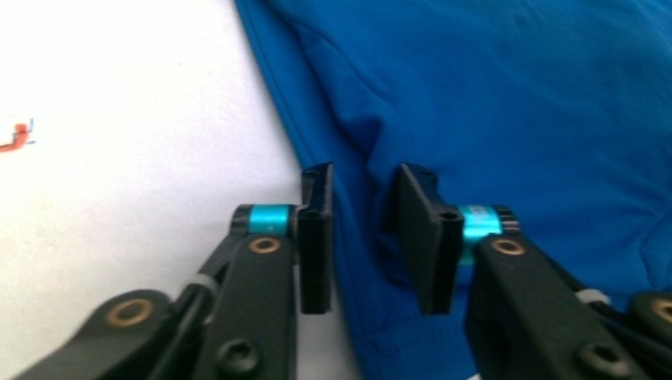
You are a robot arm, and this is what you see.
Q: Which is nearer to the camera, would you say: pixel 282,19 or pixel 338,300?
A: pixel 338,300
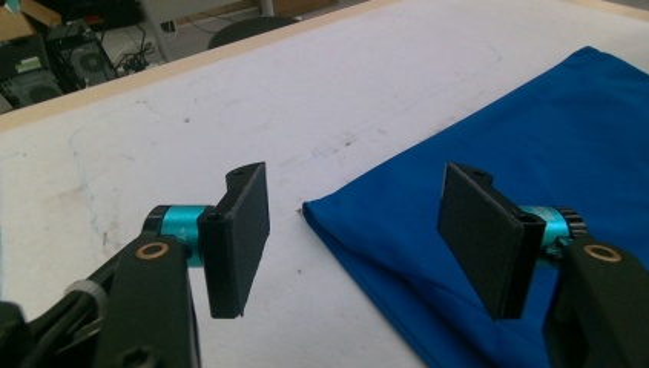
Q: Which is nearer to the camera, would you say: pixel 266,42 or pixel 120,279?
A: pixel 120,279
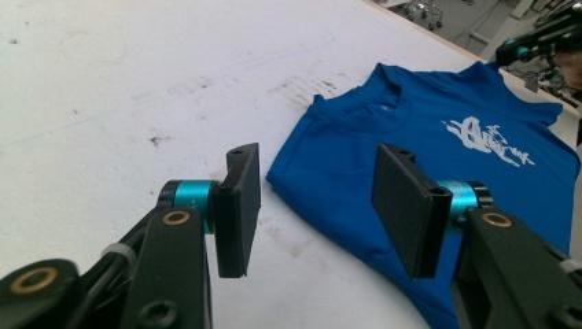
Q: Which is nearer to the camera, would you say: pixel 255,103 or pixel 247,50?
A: pixel 255,103
